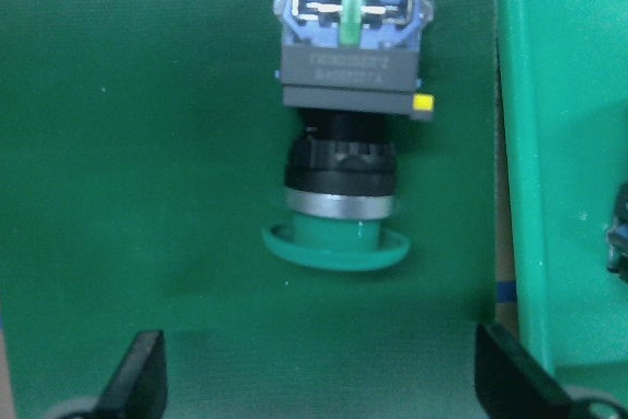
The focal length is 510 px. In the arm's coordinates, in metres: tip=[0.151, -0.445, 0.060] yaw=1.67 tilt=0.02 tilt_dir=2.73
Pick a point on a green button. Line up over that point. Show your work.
Green button: pixel (347, 145)
Where the gripper would land: (317, 339)
Gap right in the picture: about 0.007 m
Gap up in the picture: about 0.063 m
Picture right, in the arm's axes = (cos(yaw), sin(yaw)) = (cos(1.67), sin(1.67)) = (-0.099, 0.995)
Picture up, in the arm's axes = (-sin(yaw), cos(yaw)) = (-0.995, -0.099)
Move = gap right * picture right + gap up * picture up = 0.007 * (-0.099, 0.995) + 0.063 * (-0.995, -0.099) = (-0.063, 0.001) m
Target = tip + move = (0.151, -0.445) + (-0.063, 0.001) = (0.088, -0.444) m
Distance to move = sqrt((-0.063)^2 + 0.001^2) = 0.063 m
Already lined up (within 0.02 m)? 0.063 >= 0.02, so no
